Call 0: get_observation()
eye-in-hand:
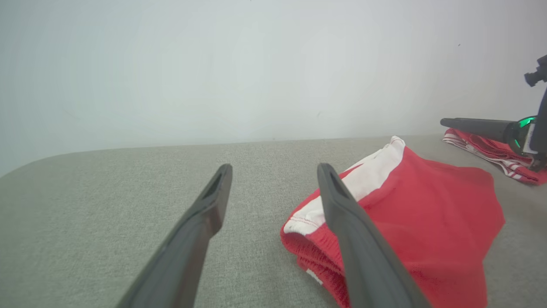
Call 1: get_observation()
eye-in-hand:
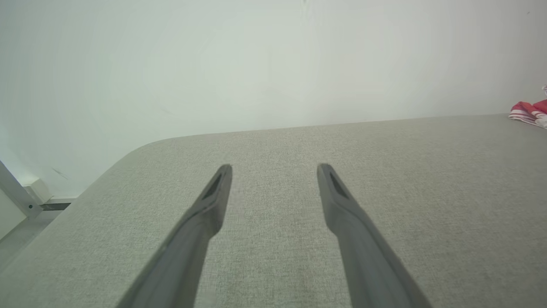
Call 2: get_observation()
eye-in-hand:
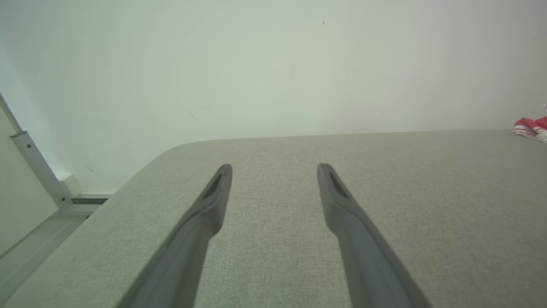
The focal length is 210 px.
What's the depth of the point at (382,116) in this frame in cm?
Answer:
~65.4 cm
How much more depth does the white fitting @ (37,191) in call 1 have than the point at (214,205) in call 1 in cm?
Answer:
~64.6 cm
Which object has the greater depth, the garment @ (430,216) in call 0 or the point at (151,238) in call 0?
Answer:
The garment @ (430,216) in call 0
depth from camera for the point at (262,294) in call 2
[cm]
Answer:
~19.4 cm
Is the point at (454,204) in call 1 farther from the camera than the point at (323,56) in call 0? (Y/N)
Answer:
N
